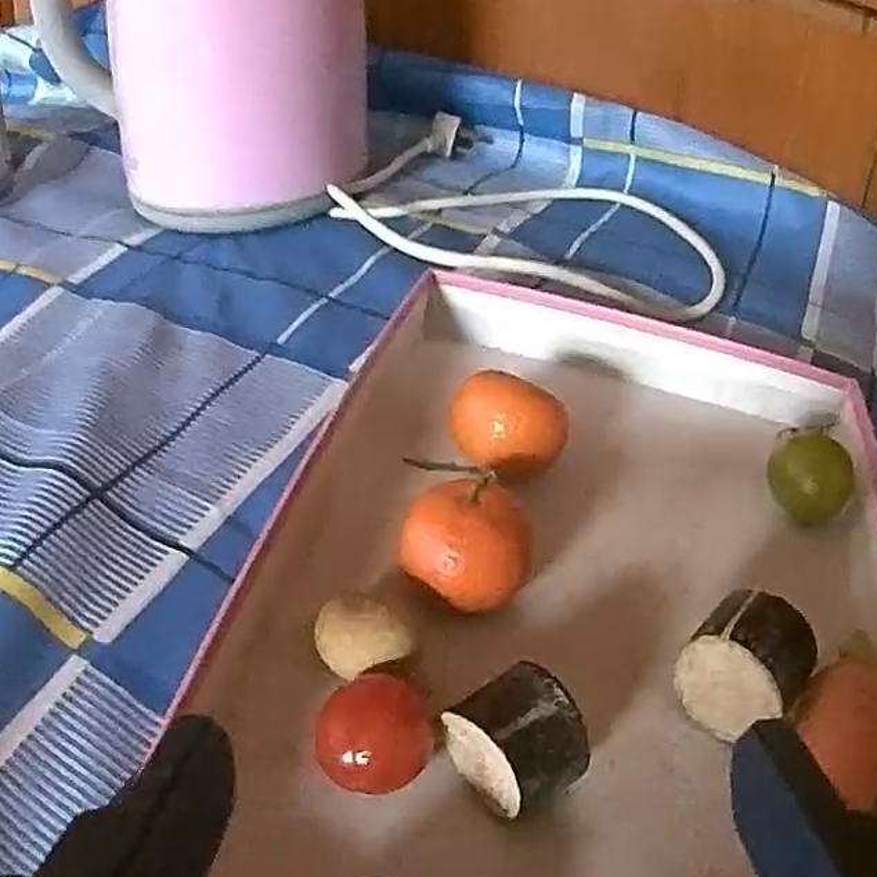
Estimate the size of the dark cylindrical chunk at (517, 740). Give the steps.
Physical span ≈ 3.2 cm
Edges: (482, 686), (555, 797)
Apparent span = √((555 − 482)² + (797 − 686)²) = 133 px
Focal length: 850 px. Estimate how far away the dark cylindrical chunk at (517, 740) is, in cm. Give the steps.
Depth = focal length × physical span ÷ apparent span = 850 × 3.2 ÷ 133 = 20.5 cm
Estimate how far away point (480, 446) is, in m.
0.281
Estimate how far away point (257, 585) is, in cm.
22.1
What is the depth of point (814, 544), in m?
0.294
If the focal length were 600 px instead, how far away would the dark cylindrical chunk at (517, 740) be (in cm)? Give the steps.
Depth = focal length × physical span ÷ apparent span = 600 × 3.2 ÷ 133 = 14.4 cm
